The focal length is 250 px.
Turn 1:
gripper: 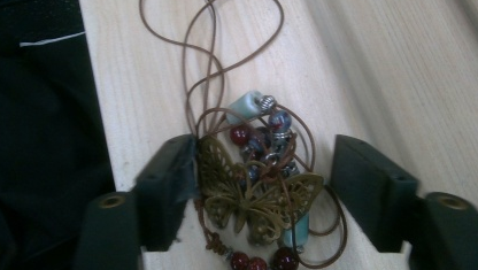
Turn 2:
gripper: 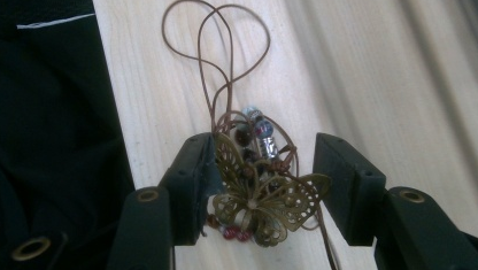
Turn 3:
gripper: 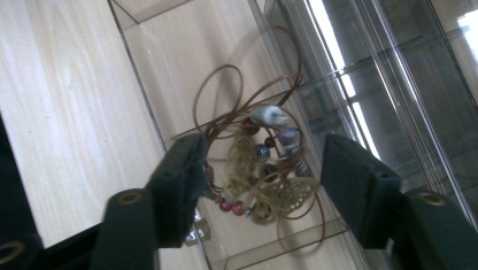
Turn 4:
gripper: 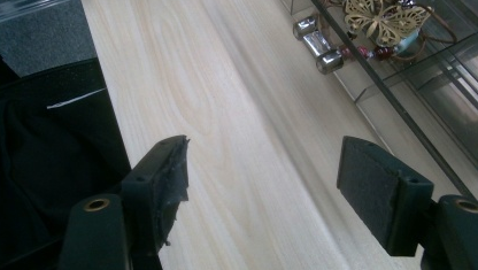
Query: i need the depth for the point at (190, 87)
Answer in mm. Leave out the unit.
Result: 209
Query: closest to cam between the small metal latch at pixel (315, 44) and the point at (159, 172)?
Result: point at (159, 172)
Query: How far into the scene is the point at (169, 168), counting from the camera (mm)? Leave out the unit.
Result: 79
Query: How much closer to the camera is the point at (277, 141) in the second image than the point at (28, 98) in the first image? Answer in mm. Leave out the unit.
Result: 59
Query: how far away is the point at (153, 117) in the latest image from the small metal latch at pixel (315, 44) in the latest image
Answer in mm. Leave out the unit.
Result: 132
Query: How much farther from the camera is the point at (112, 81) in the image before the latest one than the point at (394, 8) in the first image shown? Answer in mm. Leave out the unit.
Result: 82
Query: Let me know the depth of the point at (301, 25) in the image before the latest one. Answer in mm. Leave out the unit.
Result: 205
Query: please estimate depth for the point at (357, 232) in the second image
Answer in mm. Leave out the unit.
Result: 74
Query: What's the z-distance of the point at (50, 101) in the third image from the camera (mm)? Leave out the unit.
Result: 201
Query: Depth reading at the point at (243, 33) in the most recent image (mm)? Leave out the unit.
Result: 230
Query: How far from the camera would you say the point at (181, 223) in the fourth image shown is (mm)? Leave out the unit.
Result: 173
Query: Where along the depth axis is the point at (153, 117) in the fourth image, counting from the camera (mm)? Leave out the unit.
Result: 199
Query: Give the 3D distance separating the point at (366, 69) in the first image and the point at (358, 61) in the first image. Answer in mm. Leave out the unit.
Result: 5
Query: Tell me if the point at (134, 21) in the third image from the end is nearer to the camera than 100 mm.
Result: no
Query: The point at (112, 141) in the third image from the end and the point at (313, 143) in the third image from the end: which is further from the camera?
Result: point at (112, 141) in the third image from the end
